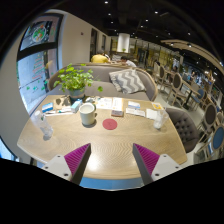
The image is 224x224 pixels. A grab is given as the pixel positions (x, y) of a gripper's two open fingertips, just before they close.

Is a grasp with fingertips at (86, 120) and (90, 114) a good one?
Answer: No

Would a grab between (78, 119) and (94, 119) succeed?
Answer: No

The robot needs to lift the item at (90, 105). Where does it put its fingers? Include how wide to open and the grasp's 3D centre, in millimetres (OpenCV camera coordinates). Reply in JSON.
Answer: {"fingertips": [[79, 114], [95, 113]], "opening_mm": 90, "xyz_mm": [-139, 13, 475]}

